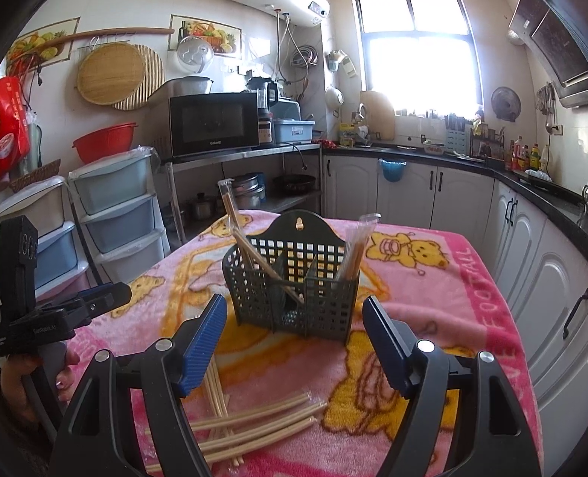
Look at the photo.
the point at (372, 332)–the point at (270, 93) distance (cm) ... 138.0
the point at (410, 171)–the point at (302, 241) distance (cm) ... 132.9
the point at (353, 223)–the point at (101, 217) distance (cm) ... 86.3
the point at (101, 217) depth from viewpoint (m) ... 0.599
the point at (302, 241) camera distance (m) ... 0.330
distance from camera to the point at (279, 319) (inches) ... 12.4
